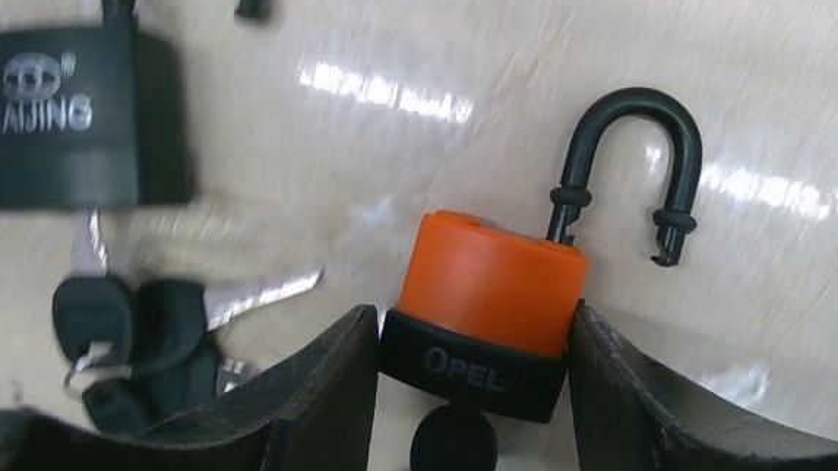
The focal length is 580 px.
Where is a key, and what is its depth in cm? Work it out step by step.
Location: (92, 304)
Edge pixels: (76, 235), (106, 365)
Size in the image = √((106 − 76)² + (365 − 235)²) = 133 px
Actual size ≈ 3.7 cm
Depth = focal length × actual size ÷ size in the image = 580 × 3.7 ÷ 133 = 16.1 cm
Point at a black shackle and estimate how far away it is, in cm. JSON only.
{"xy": [651, 104], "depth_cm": 13.6}
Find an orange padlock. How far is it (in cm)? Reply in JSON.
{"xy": [476, 331], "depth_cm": 13.5}
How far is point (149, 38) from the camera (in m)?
0.148
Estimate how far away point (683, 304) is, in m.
0.148
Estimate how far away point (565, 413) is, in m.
0.158
